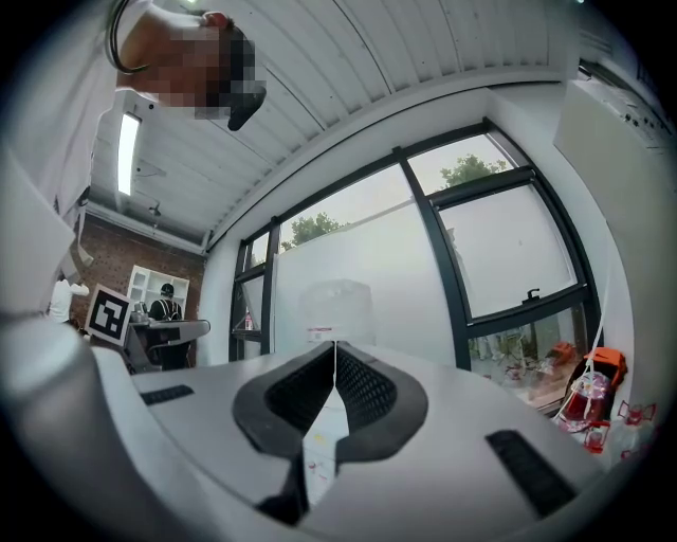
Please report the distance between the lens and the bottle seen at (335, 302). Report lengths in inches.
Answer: 19.5 in
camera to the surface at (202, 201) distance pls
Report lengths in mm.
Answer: 1846 mm
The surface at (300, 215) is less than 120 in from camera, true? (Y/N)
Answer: Y
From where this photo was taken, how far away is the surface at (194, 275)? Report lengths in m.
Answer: 2.426 m
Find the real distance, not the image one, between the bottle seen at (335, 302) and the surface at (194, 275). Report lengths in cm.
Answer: 337.8 cm
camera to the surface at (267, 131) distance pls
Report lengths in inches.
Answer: 47.7 in
